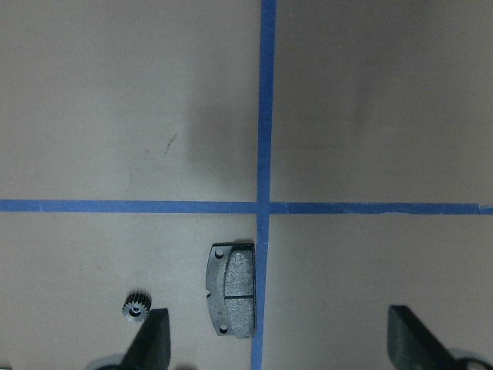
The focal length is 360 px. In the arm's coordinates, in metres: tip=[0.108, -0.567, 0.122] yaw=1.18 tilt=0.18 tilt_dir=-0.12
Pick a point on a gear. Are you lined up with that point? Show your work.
Gear: pixel (135, 308)
Where the gripper would land: (257, 212)
Gap right in the image ≈ -0.104 m
Gap up in the image ≈ -0.083 m
Image right, in the arm's axes = (cos(yaw), sin(yaw)) = (cos(1.18), sin(1.18)) = (0.381, 0.925)
Image up, in the arm's axes = (-sin(yaw), cos(yaw)) = (-0.925, 0.381)
Move = gap right * image right + gap up * image up = -0.104 * (0.381, 0.925) + (-0.083) * (-0.925, 0.381) = (0.037, -0.128) m
Goal = tip + move = (0.108, -0.567) + (0.037, -0.128) = (0.145, -0.695) m
Length of the move = sqrt(0.037^2 + (-0.128)^2) = 0.133 m
Lined up (within 0.02 m)? 0.133 >= 0.02, so no
